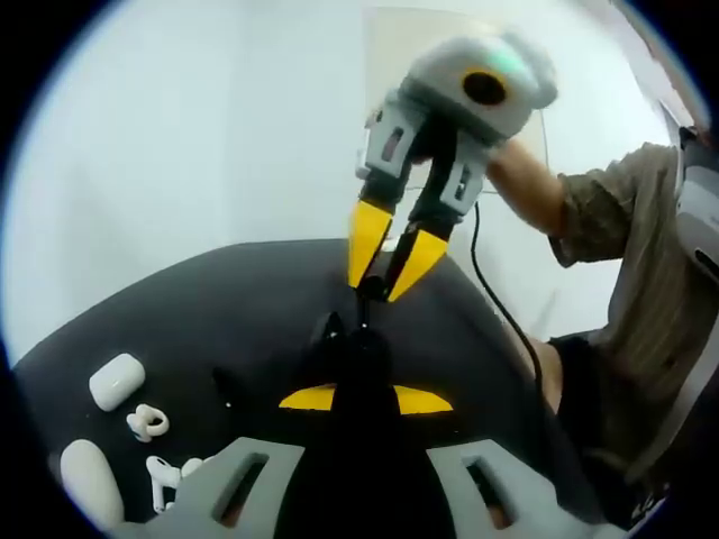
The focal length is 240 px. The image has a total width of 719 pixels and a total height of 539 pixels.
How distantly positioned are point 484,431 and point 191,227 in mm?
799

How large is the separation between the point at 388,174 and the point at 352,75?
2.360 ft

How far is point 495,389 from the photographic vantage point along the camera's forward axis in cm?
12.3

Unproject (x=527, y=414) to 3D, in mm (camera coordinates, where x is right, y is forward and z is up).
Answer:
(91, 96, -80)

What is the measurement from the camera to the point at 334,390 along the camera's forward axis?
9.3cm

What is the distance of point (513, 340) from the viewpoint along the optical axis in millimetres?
172

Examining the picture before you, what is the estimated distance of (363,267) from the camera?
13.1 cm

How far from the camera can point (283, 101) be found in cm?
59.0

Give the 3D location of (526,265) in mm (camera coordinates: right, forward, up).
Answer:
(541, 687, 35)

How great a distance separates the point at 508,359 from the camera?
14.9 cm

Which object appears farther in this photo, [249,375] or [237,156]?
[237,156]

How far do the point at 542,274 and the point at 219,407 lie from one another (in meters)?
0.926

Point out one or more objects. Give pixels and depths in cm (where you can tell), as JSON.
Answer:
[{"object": "black table", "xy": [225, 314], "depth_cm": 23.1}, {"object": "curly earphone", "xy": [146, 423]}]

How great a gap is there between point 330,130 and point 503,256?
676 mm

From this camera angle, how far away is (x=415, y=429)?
66mm

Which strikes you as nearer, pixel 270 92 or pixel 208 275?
pixel 208 275

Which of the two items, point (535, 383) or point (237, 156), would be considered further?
point (237, 156)

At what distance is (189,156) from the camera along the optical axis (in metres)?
0.497
